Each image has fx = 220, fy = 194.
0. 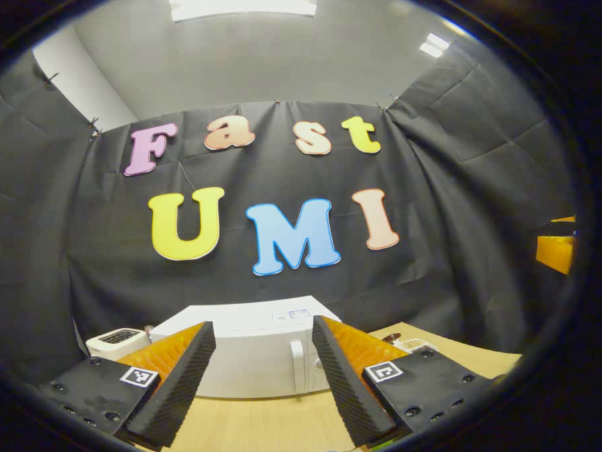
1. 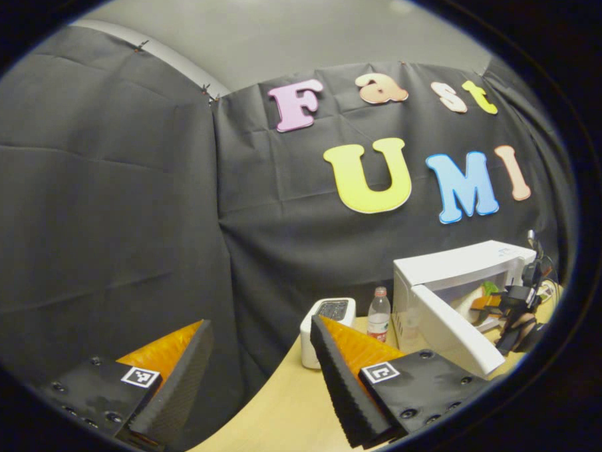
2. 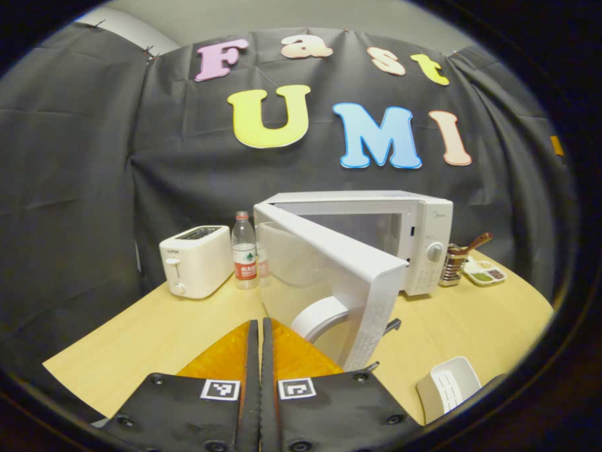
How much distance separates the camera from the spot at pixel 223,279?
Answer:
The camera sees the spot at pixel 223,279 at a depth of 593 mm.
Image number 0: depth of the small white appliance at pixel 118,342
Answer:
The small white appliance at pixel 118,342 appears at a camera distance of 361 mm.
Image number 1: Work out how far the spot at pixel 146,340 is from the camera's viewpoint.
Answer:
The depth of the spot at pixel 146,340 is 407 mm.
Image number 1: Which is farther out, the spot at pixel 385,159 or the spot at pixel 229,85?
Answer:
Of the pair the spot at pixel 385,159 and the spot at pixel 229,85, the one farther out is the spot at pixel 229,85.
